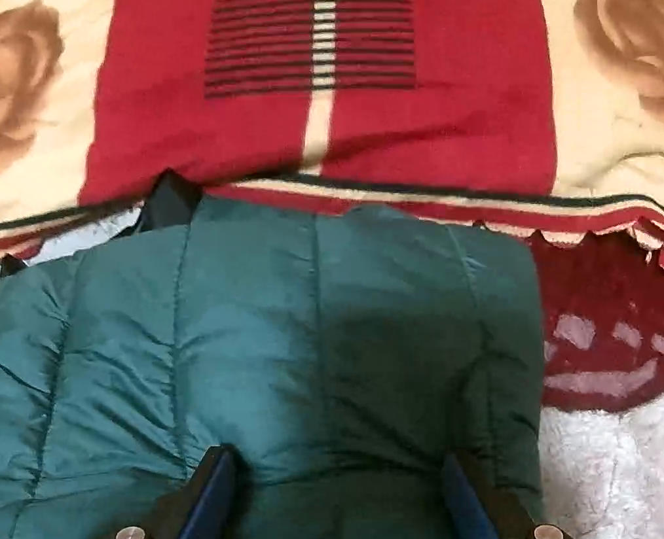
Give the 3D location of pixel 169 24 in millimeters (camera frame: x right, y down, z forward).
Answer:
(-99, -160, 207)

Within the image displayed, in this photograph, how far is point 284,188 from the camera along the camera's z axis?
0.23 metres

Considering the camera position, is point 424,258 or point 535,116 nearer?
point 424,258

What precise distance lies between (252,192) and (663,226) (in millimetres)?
245

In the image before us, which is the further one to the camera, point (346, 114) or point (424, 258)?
point (346, 114)

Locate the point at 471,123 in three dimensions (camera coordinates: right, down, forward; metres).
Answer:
(0.077, -0.086, 0.211)

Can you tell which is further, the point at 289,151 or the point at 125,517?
the point at 289,151

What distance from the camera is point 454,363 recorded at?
119 millimetres

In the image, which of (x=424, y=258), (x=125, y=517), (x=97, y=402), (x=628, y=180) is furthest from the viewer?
(x=628, y=180)

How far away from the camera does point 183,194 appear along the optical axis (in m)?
0.21

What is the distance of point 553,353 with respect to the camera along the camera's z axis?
181mm

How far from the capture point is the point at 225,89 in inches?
8.37

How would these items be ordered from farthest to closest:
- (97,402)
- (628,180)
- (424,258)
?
(628,180)
(424,258)
(97,402)

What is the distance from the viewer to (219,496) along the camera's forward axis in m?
0.09

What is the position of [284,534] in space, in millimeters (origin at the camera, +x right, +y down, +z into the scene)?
(-13, 67, 87)

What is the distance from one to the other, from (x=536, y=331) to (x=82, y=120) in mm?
275

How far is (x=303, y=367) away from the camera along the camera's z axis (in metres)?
0.12

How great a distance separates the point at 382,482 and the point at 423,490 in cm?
1.2

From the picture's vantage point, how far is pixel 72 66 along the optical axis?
8.21 inches

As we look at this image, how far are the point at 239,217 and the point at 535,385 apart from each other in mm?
164

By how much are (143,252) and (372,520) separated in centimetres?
13.2

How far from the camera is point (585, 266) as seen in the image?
0.21 m

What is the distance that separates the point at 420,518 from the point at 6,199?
1.033ft
